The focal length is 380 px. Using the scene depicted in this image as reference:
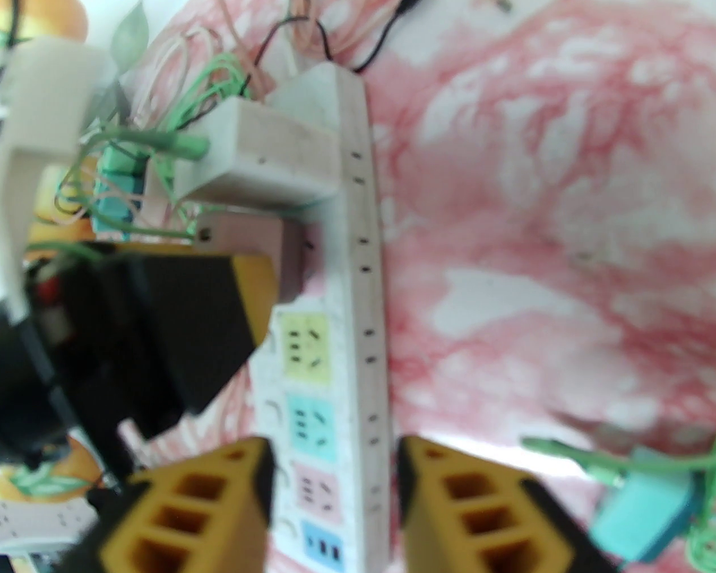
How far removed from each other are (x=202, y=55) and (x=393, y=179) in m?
0.30

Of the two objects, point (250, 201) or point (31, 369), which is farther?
point (250, 201)

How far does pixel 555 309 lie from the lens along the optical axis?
135mm

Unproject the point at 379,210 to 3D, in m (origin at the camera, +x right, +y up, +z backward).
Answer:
(0.011, 0.038, -0.187)

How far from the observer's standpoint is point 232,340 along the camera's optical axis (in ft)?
0.39

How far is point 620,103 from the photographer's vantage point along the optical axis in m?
0.11

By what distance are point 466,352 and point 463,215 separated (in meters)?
0.06

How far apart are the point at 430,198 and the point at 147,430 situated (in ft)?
0.49

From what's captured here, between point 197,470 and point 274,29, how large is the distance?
29.8 centimetres

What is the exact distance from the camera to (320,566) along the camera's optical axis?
0.18 metres

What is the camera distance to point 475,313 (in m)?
0.16

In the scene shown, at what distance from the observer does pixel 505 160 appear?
0.474ft

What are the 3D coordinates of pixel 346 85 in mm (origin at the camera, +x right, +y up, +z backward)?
(-4, 103, -174)

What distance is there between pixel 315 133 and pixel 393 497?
0.19 meters

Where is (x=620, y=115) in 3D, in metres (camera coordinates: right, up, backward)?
(0.107, 0.066, -0.109)

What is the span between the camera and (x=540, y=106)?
5.16 inches

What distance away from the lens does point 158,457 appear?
43.2 cm

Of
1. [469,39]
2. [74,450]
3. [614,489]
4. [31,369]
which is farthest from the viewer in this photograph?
[74,450]

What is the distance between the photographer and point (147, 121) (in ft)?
1.27

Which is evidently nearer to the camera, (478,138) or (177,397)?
(177,397)

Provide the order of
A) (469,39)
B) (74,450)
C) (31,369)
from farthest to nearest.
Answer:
1. (74,450)
2. (469,39)
3. (31,369)

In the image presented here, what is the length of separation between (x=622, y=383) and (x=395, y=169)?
0.14 m
